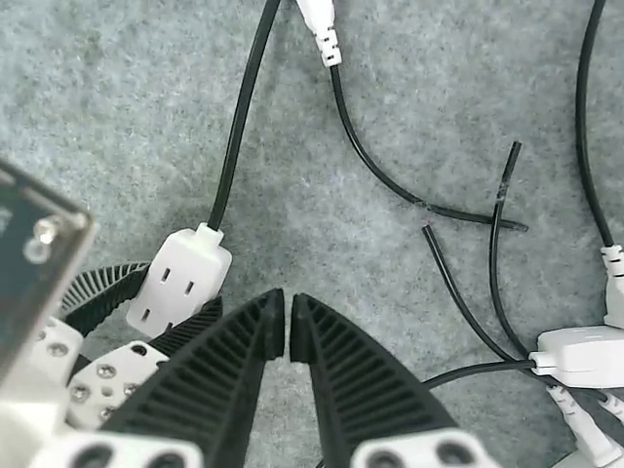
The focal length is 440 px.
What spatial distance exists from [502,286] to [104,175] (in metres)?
0.204

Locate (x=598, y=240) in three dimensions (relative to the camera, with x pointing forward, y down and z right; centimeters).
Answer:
(21.6, 0.5, 14.1)

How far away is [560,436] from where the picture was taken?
23.3cm

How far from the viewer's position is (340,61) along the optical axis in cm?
20.5

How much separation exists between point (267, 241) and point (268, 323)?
105mm

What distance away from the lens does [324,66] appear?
0.676 ft

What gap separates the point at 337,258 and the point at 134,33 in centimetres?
14.3

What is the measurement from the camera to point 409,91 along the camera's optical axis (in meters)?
0.207

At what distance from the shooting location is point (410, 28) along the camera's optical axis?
0.202 metres

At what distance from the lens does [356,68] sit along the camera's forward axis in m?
0.206

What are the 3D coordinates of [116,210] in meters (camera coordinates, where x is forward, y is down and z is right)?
(0.221, -0.010, -0.095)

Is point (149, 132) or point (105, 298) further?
point (149, 132)

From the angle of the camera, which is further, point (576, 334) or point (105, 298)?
point (576, 334)

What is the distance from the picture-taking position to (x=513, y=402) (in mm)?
230

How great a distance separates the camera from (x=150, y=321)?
0.198 metres

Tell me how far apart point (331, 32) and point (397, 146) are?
0.059 meters

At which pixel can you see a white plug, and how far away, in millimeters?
[314,15], 193 millimeters
